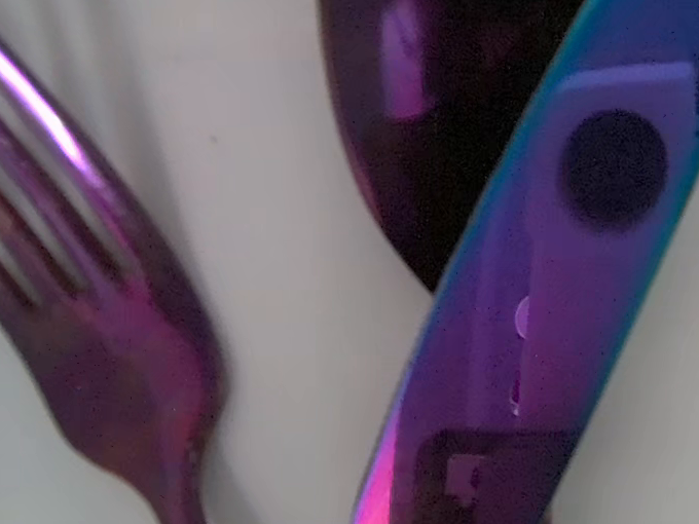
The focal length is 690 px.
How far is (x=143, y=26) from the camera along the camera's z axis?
8.8cm

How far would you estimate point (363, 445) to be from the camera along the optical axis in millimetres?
87

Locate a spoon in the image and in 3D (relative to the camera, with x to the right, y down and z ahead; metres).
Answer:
[454,32], at (0.011, -0.021, 0.072)

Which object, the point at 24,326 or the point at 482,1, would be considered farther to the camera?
the point at 24,326

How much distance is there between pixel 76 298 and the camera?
91 mm

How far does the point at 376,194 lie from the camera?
2.99 inches

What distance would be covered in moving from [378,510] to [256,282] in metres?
0.031

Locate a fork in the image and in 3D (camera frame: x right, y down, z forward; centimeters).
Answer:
(123, 361), at (-2.6, 1.2, 9.1)

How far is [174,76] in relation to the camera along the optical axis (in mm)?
87

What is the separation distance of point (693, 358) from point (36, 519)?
8.6cm

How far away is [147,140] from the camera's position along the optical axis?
0.292 ft

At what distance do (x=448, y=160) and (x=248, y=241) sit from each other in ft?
0.089

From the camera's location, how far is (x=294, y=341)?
0.287 ft

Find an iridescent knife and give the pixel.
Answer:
[573, 275]

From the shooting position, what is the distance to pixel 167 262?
8.9cm

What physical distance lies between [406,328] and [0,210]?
0.048 meters

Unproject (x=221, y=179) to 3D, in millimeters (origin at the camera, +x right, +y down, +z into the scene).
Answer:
(-13, -8, 87)

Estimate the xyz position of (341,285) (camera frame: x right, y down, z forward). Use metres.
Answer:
(0.000, 0.003, 0.085)
